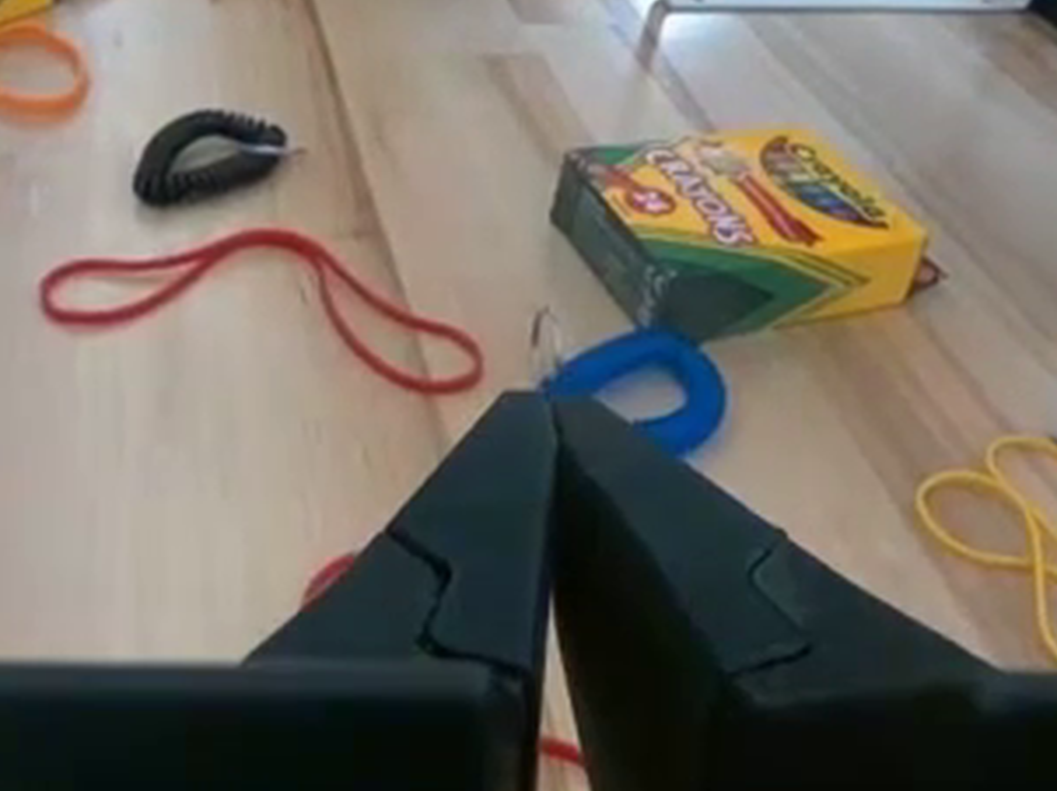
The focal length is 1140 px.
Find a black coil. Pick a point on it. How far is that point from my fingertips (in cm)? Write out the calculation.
Where the fingertips would meet: pixel (570, 442), depth ≈ 10.9 cm
Black coil: pixel (166, 183), depth ≈ 37.3 cm
Ahead = object depth − fingertip depth = 37.3 − 10.9 = 26.4 cm
Right of the fingertips ≈ -10.7 cm
Down from the fingertips ≈ -4.0 cm
Total distance = √(ahead² + right² + down²) = √(26.4² + (-10.7)² + (-4.0)²) = 28.8 cm
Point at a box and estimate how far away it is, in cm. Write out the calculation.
Location: (733, 232)
Edges: (579, 250), (909, 214)
Apparent size = √((909 − 579)² + (250 − 214)²) = 332 px
Real size ≈ 10.8 cm
Distance from the camera = focal length × real size / apparent size = 1140 × 10.8 / 332 = 37.1 cm
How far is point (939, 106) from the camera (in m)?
0.500
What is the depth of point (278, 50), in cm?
47.1
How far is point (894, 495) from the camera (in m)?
0.301
